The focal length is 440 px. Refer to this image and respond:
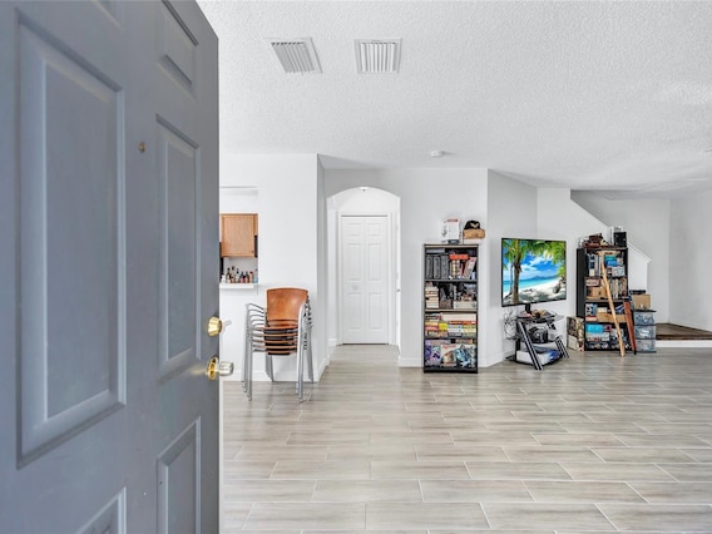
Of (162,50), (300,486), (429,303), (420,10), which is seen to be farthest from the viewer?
(429,303)

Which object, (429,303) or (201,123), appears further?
(429,303)

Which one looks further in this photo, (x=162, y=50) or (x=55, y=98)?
(x=162, y=50)

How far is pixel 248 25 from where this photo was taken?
221 cm

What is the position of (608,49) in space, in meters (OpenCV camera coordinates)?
(1.39, -1.19, 2.36)

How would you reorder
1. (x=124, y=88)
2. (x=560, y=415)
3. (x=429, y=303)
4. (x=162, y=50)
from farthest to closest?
(x=429, y=303) > (x=560, y=415) > (x=162, y=50) > (x=124, y=88)

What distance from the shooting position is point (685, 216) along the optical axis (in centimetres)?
713

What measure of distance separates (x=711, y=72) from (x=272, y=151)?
365cm

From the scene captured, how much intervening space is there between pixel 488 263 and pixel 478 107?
8.89 feet

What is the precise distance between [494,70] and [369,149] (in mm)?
1991

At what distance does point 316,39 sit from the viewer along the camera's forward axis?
2329 mm

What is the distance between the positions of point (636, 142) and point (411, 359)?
3370 millimetres

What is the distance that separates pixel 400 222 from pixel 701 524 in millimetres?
4028

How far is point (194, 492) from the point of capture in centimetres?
112

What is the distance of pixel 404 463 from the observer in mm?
2835

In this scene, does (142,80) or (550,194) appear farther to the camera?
(550,194)

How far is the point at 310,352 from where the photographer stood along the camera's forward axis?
4613 millimetres

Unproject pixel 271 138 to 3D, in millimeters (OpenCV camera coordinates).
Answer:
(-790, -1206, 4169)

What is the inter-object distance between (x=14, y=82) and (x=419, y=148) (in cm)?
416

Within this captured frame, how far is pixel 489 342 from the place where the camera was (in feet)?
18.3

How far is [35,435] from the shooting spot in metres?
0.57

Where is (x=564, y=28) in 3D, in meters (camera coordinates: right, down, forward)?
(1.05, -1.19, 2.16)

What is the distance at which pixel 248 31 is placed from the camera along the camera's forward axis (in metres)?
2.27
